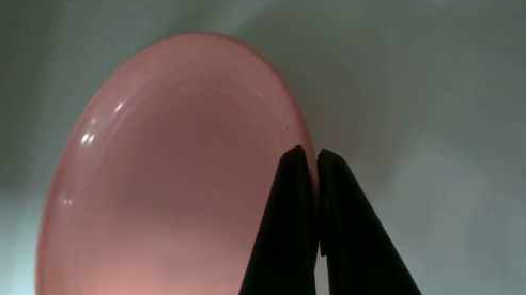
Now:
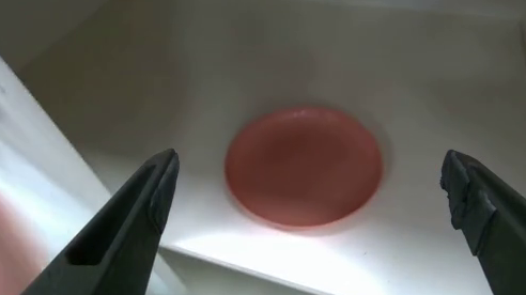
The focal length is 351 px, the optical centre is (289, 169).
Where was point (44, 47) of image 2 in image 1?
out of view
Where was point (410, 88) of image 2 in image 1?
out of view
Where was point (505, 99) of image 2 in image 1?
out of view
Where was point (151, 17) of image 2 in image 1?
out of view
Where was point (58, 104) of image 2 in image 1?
out of view
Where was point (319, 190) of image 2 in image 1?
[238, 218]
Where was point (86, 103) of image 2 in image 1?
out of view
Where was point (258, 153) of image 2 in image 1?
[131, 158]
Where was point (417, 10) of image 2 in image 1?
out of view
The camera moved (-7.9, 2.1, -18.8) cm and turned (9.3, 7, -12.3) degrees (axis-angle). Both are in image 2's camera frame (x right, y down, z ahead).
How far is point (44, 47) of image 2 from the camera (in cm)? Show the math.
Same point in image 1: out of view, so can't triangulate
Depth by eye ~ 53.3 cm
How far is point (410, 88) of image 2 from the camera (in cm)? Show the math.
Same point in image 1: out of view, so can't triangulate
Depth by eye ~ 42.2 cm
